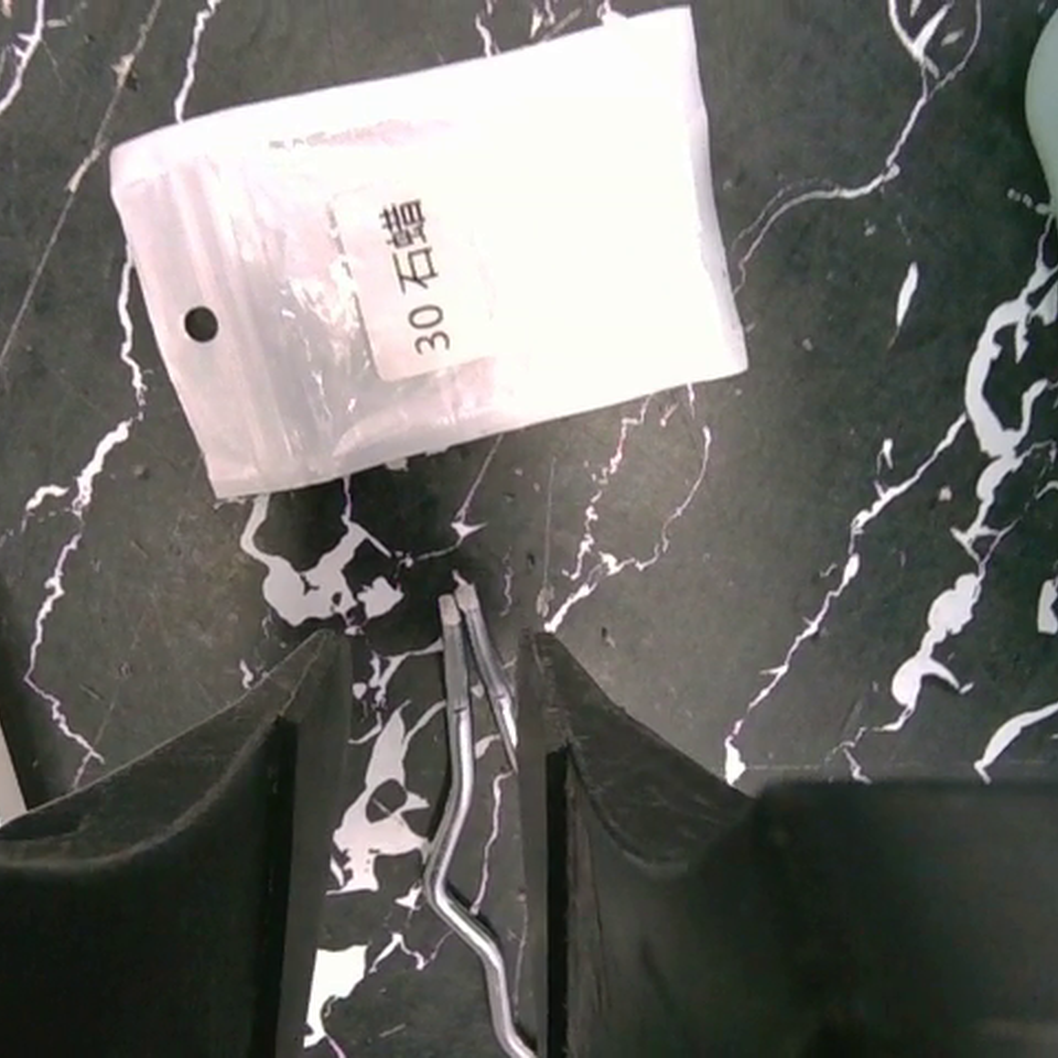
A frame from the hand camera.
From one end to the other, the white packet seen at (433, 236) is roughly 9 cm.
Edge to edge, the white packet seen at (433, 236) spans 6 cm.
